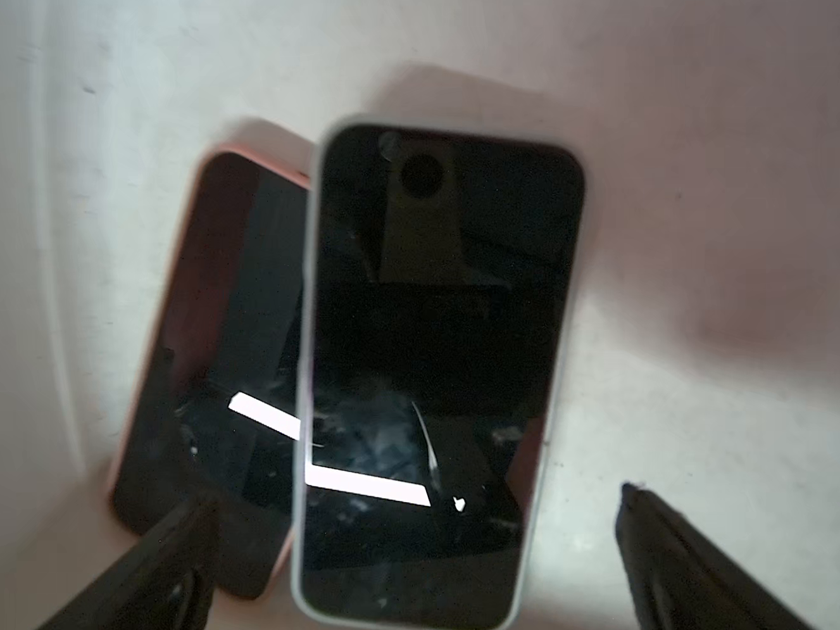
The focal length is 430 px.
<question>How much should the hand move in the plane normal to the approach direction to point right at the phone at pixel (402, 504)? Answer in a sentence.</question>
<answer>The gripper should go 0.2 in left and 1.4 in down.</answer>
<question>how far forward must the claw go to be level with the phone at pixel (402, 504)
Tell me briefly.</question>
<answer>Around 1.3 in forward.</answer>
